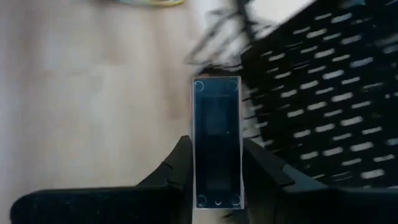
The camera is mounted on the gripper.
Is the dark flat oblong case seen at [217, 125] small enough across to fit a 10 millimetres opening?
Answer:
No.
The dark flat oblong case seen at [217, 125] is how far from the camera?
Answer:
95 millimetres.
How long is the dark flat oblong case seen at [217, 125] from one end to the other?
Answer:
62 millimetres.
